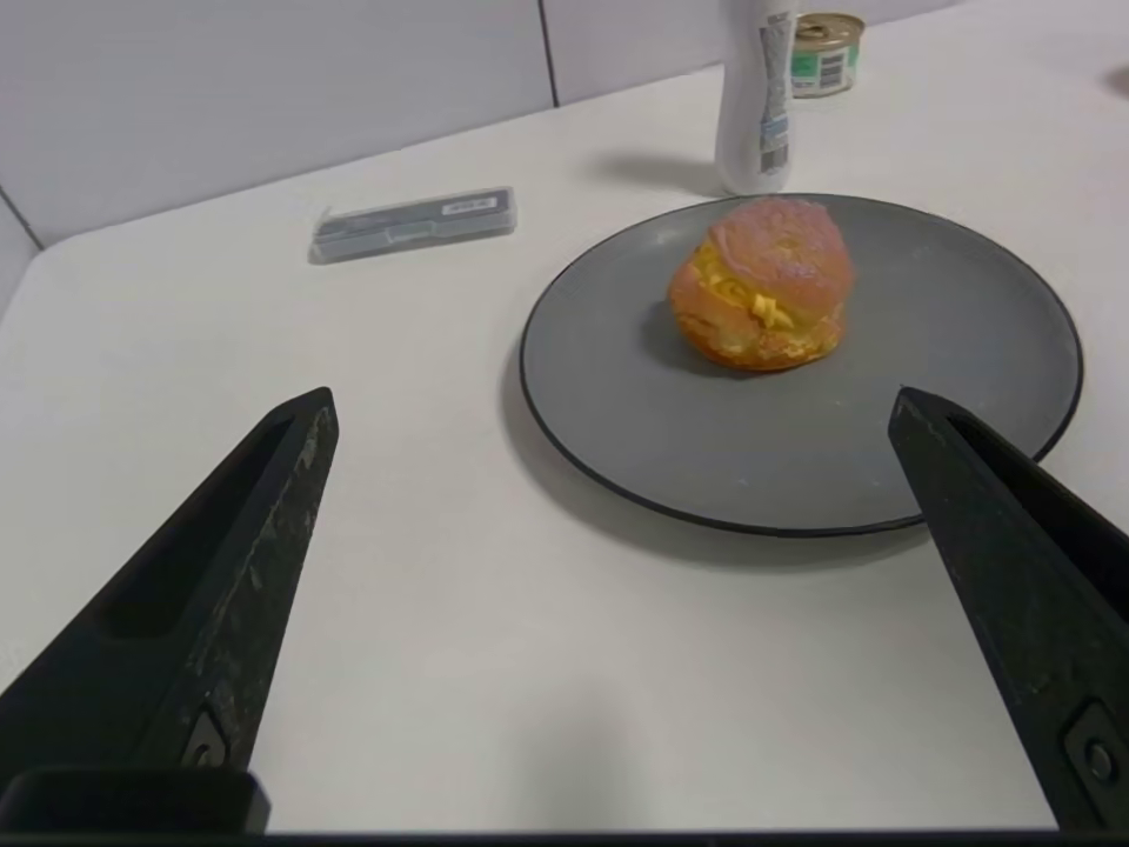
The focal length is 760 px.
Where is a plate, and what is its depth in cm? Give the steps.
Location: (928, 341)
Endpoints: (516, 365), (1082, 365)
Apparent size = 1082 - 516 = 566 px
Real size ≈ 22.0 cm
Depth = focal length * real size / apparent size = 760 * 22.0 / 566 = 29.5 cm
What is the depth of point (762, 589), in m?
0.261
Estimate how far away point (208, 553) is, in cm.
8.7
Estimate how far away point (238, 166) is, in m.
0.559
